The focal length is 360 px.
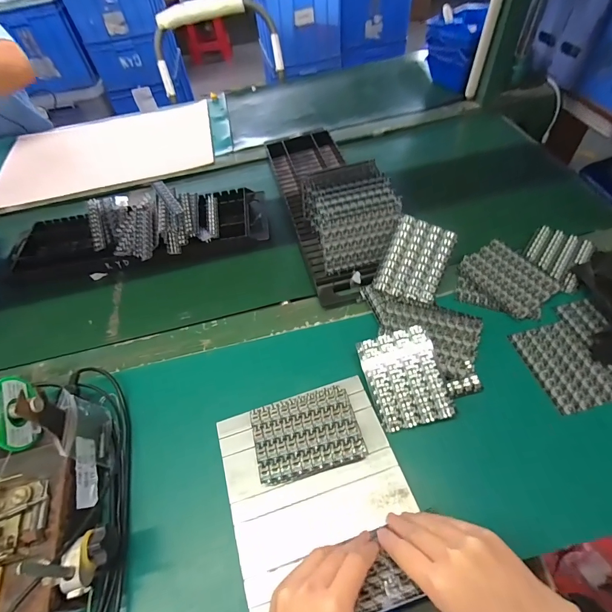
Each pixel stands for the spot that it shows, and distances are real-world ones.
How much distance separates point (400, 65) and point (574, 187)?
0.581m

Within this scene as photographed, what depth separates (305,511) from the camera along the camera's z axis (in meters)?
0.358

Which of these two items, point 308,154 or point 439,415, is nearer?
point 439,415

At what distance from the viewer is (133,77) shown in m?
2.089

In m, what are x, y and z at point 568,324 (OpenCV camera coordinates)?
(0.340, 0.024, 0.466)

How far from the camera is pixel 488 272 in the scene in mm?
512

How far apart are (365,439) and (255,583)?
17.3 cm

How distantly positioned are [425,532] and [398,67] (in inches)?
42.84

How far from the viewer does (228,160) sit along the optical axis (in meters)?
0.787

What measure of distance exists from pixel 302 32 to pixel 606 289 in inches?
84.88

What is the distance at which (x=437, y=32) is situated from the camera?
809 millimetres

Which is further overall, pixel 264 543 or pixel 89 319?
pixel 89 319

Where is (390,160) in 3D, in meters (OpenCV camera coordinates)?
(0.191, -0.329, 0.819)

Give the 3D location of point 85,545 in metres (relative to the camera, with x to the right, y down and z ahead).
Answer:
(-0.194, 0.211, 0.306)

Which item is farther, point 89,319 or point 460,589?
point 89,319

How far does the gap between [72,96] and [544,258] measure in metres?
2.479

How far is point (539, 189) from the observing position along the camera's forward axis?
0.724 m

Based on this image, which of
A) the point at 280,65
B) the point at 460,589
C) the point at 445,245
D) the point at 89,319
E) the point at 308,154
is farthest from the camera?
the point at 280,65

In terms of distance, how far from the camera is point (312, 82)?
3.200ft

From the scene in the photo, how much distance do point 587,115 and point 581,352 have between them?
66.2cm

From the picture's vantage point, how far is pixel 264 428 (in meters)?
0.390

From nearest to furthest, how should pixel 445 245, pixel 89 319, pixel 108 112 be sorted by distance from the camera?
1. pixel 445 245
2. pixel 89 319
3. pixel 108 112

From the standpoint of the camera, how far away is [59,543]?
304mm
